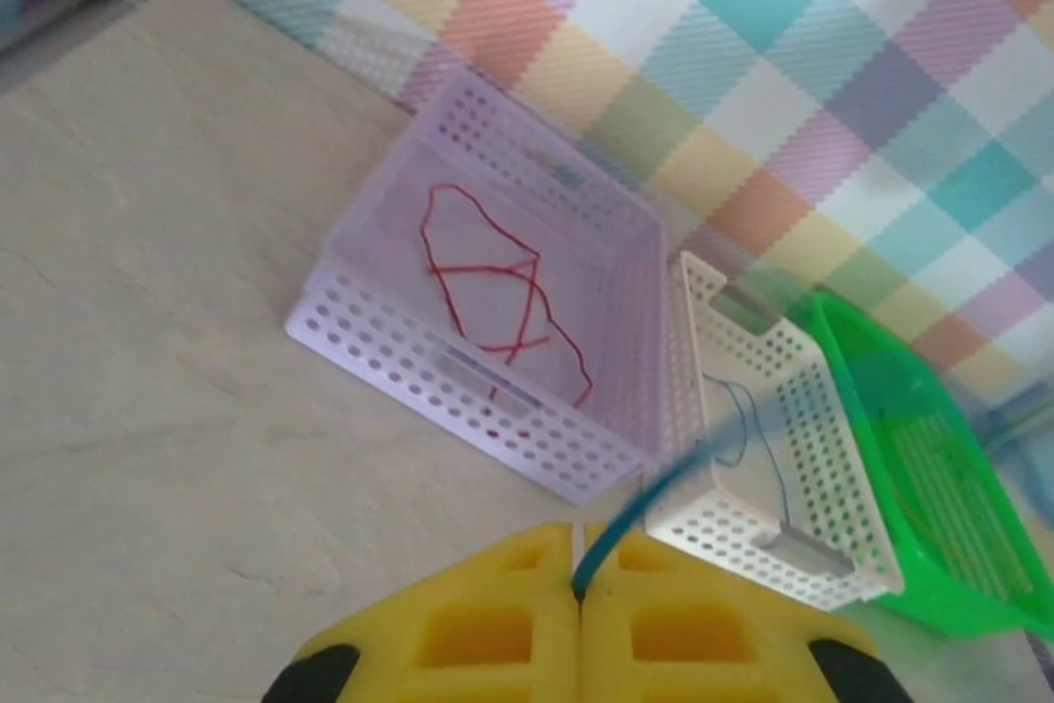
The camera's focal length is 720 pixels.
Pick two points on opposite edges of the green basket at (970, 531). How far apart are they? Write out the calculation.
Actual size ≈ 37.0 cm
Opposite edges: (811, 296), (987, 633)
Apparent size = sqrt((987 - 811)^2 + (633 - 296)^2) = 380 px
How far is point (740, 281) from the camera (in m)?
0.875
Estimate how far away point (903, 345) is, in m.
0.928
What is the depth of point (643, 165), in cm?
77.3
